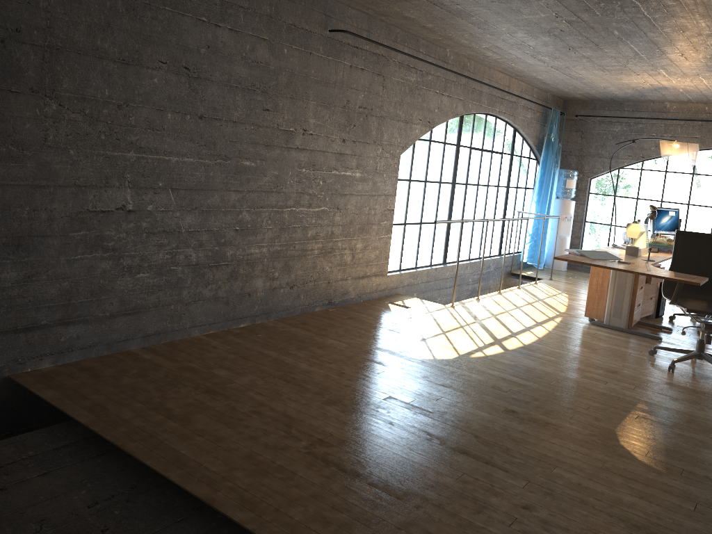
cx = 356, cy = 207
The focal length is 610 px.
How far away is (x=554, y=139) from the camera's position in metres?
8.60

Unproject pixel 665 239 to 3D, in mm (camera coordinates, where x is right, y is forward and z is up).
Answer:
(2924, 5806, -304)

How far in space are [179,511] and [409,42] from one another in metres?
4.52

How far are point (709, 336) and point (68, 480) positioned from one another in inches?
169

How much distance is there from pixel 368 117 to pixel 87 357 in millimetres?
2988

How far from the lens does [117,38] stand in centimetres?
342

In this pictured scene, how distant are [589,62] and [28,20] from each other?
5.14 m

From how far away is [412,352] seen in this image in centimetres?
429

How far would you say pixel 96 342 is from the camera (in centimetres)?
356

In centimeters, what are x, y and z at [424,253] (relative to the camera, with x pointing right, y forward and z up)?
(232, 2083, -156)

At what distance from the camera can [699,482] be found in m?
2.80

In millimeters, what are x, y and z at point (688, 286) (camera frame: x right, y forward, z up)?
(2634, 4858, -629)

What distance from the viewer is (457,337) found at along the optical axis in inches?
189

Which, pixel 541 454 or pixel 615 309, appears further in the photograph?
pixel 615 309

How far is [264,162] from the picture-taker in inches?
175

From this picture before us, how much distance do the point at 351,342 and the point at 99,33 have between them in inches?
101

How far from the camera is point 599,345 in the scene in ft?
16.4

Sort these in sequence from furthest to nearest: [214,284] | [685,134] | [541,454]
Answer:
[685,134] > [214,284] > [541,454]

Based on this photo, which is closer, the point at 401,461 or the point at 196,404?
the point at 401,461

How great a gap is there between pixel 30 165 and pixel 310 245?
231 centimetres

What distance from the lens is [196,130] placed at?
3930mm

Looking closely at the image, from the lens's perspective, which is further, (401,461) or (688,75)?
(688,75)

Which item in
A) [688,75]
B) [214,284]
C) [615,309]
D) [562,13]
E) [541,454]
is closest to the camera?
[541,454]
